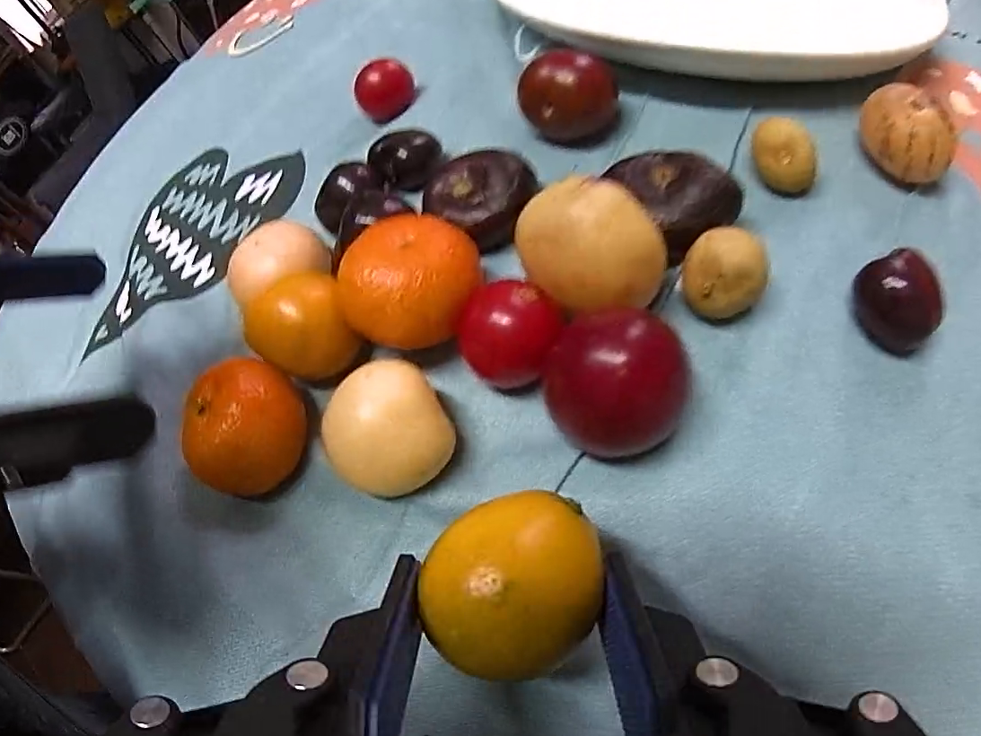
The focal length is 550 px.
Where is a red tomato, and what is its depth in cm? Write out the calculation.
Location: (509, 328)
Endpoints: (483, 379), (530, 284)
Span in the image = √((530 - 483)² + (379 - 284)²) = 106 px
True span ≈ 3.0 cm
Depth = focal length · true span / span in the image = 550 · 3.0 / 106 = 15.6 cm
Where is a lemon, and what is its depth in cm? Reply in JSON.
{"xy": [509, 587], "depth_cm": 9.5}
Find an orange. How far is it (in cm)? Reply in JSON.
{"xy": [409, 275], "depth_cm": 15.4}
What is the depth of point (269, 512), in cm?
17.4
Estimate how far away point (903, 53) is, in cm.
14.4
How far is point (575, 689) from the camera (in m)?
0.13
